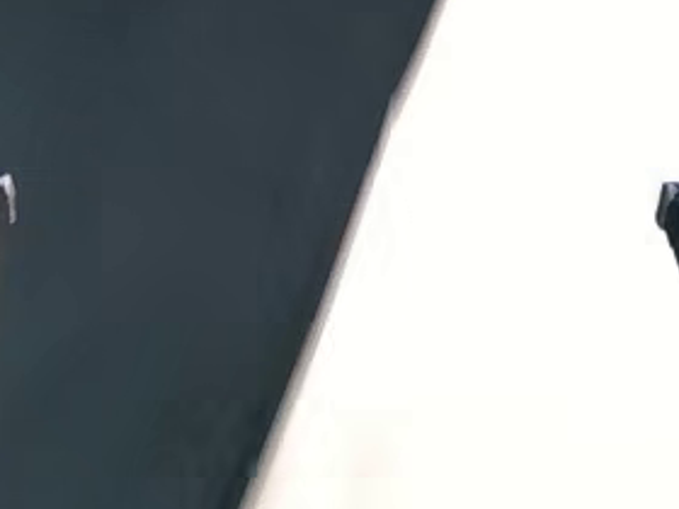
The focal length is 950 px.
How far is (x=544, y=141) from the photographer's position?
0.28 metres

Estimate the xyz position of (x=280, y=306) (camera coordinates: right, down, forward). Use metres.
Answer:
(-0.015, 0.012, 0.236)

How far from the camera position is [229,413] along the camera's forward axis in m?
0.23

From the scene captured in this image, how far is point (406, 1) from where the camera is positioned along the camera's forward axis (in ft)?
0.89

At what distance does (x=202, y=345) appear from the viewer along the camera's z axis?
225mm

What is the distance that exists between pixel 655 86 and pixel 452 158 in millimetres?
81

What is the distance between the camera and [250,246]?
236 mm

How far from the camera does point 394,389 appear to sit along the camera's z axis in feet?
0.81

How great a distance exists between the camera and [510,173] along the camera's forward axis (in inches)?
10.83

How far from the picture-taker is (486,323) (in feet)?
0.85

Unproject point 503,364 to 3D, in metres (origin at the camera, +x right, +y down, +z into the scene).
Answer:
(0.042, 0.028, 0.259)

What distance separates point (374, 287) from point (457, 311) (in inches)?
0.93

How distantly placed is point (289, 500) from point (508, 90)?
5.21 inches

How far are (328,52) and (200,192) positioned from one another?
0.06 metres

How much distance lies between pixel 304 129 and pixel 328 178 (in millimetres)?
14

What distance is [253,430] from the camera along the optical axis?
0.23 meters

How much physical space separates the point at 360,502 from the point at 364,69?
112 mm

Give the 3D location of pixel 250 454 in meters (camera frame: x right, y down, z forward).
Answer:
(-0.021, 0.046, 0.228)
